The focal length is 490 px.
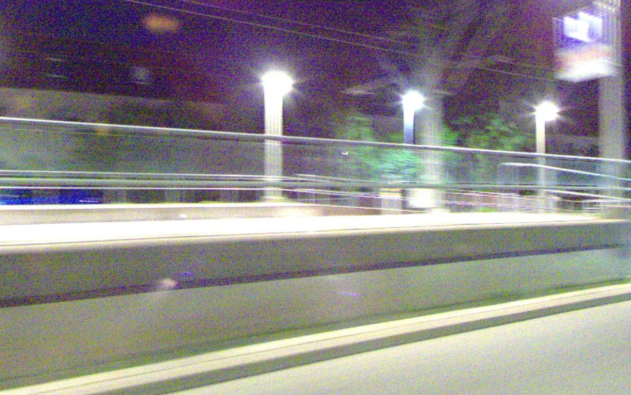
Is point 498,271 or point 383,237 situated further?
point 498,271

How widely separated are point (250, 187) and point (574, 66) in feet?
50.8

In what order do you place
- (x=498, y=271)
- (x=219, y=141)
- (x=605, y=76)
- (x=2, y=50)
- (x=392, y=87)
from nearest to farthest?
(x=498, y=271) → (x=605, y=76) → (x=219, y=141) → (x=2, y=50) → (x=392, y=87)

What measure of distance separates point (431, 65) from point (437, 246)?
7.83 meters

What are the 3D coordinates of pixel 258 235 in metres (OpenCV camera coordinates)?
(-0.51, 0.33, 4.36)

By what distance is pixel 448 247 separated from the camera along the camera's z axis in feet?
18.5

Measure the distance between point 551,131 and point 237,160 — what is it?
35156mm

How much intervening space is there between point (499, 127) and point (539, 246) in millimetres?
23653

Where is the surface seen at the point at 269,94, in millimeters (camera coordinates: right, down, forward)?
(-1632, -3474, 16980)

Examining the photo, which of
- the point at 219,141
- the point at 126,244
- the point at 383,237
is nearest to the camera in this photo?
the point at 126,244

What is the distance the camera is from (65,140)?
25.2 meters

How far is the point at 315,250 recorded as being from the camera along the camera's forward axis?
471cm

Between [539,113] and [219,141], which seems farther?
[539,113]

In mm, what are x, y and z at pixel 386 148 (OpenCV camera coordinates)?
(4506, -3000, 31002)

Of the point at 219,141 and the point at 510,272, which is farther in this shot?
the point at 219,141

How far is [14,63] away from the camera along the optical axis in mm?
24944

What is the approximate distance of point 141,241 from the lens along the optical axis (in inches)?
150

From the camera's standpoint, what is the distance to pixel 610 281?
686 cm

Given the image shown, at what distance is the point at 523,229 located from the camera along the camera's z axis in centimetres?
630

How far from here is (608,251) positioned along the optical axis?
7527 mm

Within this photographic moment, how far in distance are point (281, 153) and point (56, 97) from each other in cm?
1320

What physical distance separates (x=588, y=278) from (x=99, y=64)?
27.6 meters

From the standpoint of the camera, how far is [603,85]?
25.2 feet
